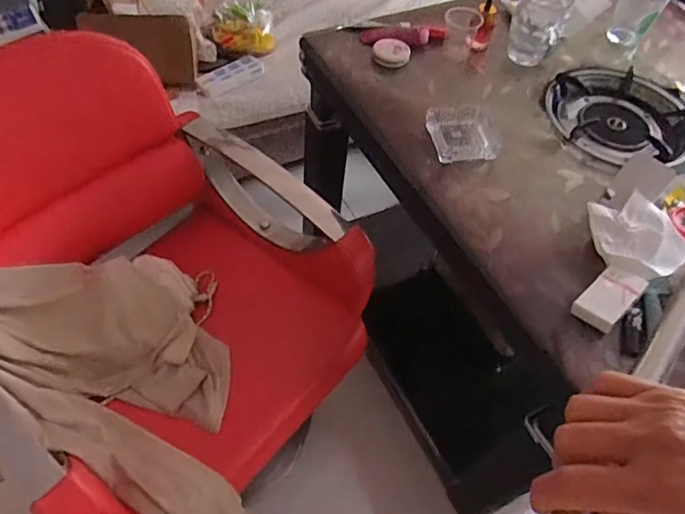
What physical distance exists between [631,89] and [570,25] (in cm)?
18.5

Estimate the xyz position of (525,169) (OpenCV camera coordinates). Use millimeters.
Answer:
(295, -142, 840)

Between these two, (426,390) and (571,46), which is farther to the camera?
(426,390)

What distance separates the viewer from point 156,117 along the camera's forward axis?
0.965m

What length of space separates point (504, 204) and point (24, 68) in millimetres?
764

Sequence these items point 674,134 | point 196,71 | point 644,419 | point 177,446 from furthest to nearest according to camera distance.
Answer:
point 196,71 → point 674,134 → point 177,446 → point 644,419

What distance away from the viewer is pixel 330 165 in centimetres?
125.5

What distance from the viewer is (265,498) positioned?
1.207m

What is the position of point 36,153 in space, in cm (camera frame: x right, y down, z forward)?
(-50.9, -17.2, 86.4)

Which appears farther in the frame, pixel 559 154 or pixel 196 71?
pixel 196 71

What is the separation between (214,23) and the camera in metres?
1.400

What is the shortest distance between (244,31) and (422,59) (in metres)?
0.631

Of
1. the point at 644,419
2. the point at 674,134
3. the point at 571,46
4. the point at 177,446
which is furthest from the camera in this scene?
the point at 571,46

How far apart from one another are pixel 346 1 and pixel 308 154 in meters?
0.729

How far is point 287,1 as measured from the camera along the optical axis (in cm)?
161.2

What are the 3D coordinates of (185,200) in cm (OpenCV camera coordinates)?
(-32.8, -11.7, 108.5)

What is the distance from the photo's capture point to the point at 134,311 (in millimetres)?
921

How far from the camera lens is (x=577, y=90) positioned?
1000mm

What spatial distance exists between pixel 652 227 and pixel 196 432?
76.6cm

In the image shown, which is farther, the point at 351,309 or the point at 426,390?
the point at 426,390

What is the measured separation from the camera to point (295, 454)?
1265mm

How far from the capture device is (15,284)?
843mm

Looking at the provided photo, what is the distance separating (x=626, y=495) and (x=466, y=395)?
40.26 inches
